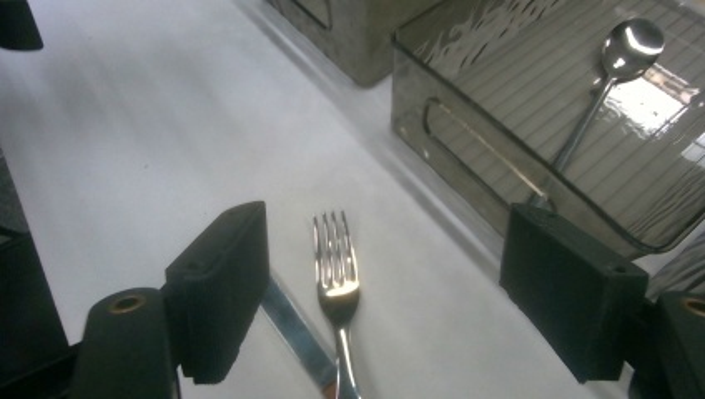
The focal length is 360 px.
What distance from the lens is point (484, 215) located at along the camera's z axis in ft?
0.71

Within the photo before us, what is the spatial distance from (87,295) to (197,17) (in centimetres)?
23.9

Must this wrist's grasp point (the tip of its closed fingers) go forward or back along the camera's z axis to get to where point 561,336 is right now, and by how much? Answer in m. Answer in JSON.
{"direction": "back", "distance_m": 0.036}

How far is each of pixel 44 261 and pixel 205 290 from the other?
23.3cm

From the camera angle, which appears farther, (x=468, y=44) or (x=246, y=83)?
(x=246, y=83)

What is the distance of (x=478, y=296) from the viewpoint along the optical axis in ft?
0.67

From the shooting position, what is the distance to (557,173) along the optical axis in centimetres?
14.7

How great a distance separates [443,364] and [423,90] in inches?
5.69

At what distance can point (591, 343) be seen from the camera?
69 millimetres

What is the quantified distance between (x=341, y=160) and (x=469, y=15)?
0.395 feet

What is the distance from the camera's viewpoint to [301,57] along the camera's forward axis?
11.26 inches

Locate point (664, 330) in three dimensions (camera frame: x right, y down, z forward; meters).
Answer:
(0.051, 0.021, 0.059)

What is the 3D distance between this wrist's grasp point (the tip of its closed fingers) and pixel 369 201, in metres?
0.12

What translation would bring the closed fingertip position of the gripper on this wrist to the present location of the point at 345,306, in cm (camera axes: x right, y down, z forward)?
(-1.2, 5.1, 9.1)

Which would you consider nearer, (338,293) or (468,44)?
(338,293)

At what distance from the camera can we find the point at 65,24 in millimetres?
318

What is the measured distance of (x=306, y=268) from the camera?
8.47 inches

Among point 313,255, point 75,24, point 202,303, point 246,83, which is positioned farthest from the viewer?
point 75,24

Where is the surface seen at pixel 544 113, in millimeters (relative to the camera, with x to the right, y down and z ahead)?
(135, -60, 250)

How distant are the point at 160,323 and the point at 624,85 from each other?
0.32 meters

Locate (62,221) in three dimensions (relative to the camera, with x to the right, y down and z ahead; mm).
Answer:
(-191, 14, 237)

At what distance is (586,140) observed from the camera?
9.41 inches

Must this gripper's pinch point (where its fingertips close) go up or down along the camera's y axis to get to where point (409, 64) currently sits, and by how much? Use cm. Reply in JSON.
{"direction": "up", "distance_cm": 7.7}

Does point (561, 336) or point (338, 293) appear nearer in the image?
point (561, 336)

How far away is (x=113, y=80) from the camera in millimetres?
287

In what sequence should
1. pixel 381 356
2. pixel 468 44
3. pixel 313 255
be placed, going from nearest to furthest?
pixel 381 356
pixel 313 255
pixel 468 44

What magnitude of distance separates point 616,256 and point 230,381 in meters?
0.19
